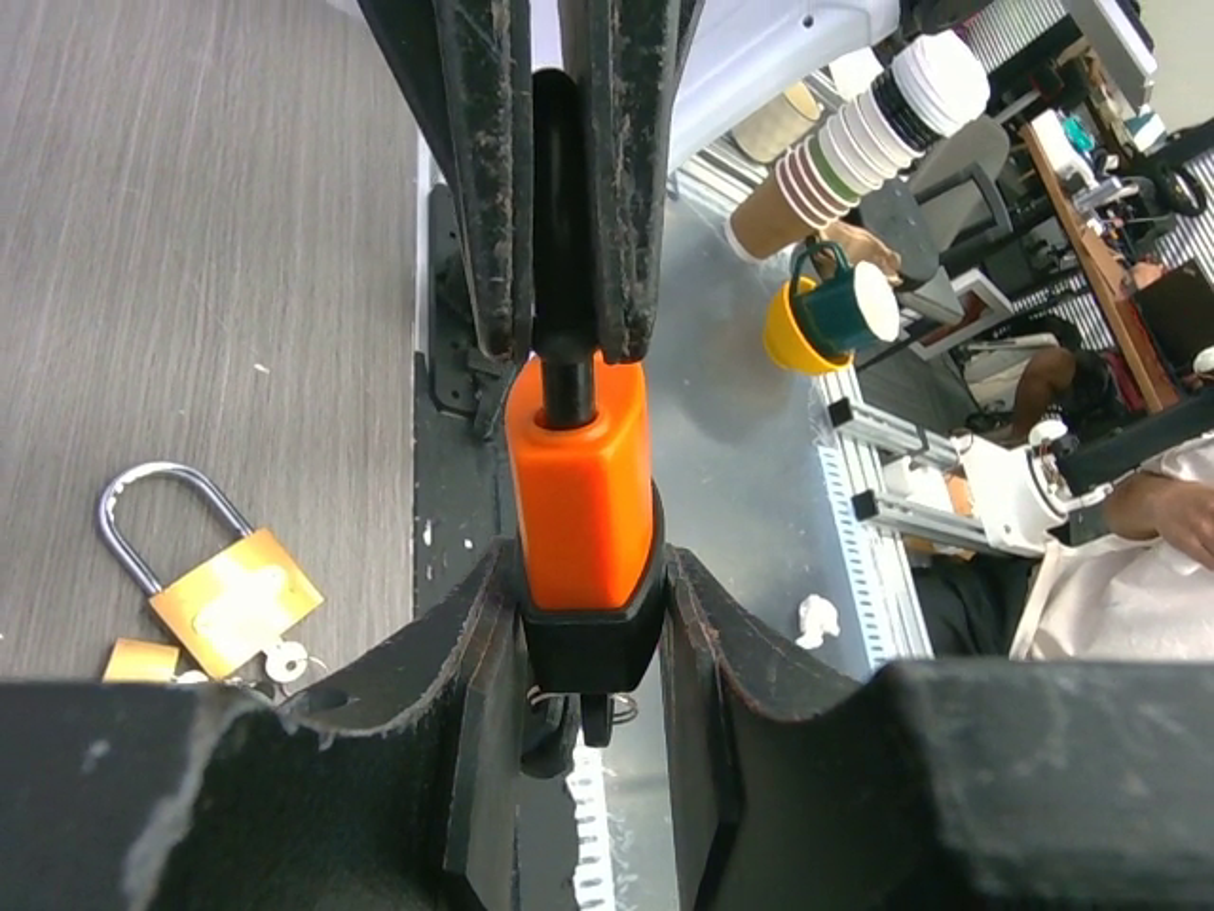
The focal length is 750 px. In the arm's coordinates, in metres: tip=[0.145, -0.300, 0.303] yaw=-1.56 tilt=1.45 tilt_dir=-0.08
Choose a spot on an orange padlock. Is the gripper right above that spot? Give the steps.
Orange padlock: pixel (587, 475)
Going straight down, the gripper lands at: (227, 753)
Error right in the image ≈ -0.033 m (measured in the arm's xy plane; from this camera angle, the point appears right of the landing spot)
Error up in the image ≈ -0.015 m (measured in the arm's xy plane; from this camera angle, the point appears above the landing spot)
Image right, in the arm's axes = (cos(yaw), sin(yaw)) = (cos(-1.56), sin(-1.56)) = (0.011, -1.000)
Image up, in the arm's axes = (-sin(yaw), cos(yaw)) = (1.000, 0.011)
Move = error right × image right + error up × image up = -0.033 × (0.011, -1.000) + (-0.015) × (1.000, 0.011) = (-0.015, 0.033) m
New position = tip + move = (0.145, -0.300) + (-0.015, 0.033) = (0.130, -0.267) m
Distance to move = √((-0.015)² + 0.033²) = 0.036 m
Lined up (within 0.02 m)? 0.036 ≥ 0.02, so no
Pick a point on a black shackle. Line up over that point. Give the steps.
Black shackle: pixel (566, 380)
Going straight down, the gripper lands at: (227, 753)
Error right in the image ≈ -0.040 m (measured in the arm's xy plane; from this camera angle, the point appears right of the landing spot)
Error up in the image ≈ -0.006 m (measured in the arm's xy plane; from this camera angle, the point appears above the landing spot)
Image right, in the arm's axes = (cos(yaw), sin(yaw)) = (cos(-1.56), sin(-1.56)) = (0.011, -1.000)
Image up, in the arm's axes = (-sin(yaw), cos(yaw)) = (1.000, 0.011)
Move = error right × image right + error up × image up = -0.040 × (0.011, -1.000) + (-0.006) × (1.000, 0.011) = (-0.006, 0.040) m
New position = tip + move = (0.145, -0.300) + (-0.006, 0.040) = (0.139, -0.260) m
Distance to move = √((-0.006)² + 0.040²) = 0.040 m
Already lined up (within 0.02 m)? 0.040 ≥ 0.02, so no
